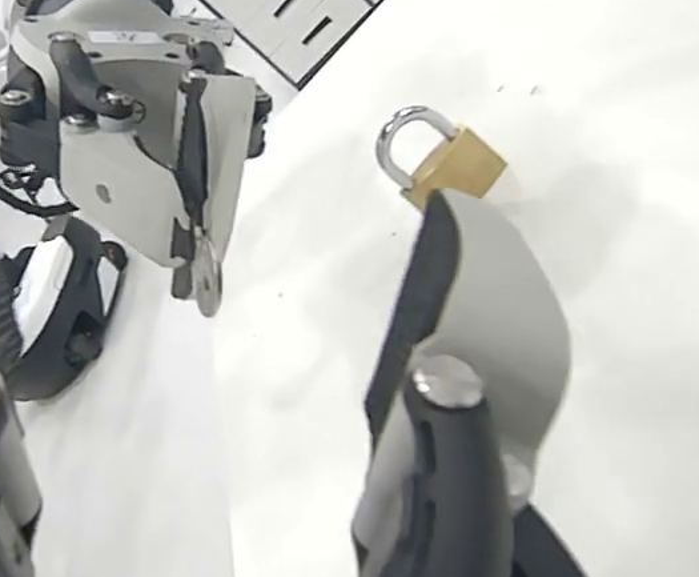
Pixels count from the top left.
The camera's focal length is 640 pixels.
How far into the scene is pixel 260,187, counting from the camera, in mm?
519mm
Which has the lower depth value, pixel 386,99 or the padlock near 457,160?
The padlock near 457,160
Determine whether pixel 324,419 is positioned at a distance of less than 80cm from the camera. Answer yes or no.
Yes
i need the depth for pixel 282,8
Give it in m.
2.050m
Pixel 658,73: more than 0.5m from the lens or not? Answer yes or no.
No
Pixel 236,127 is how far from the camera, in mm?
161mm
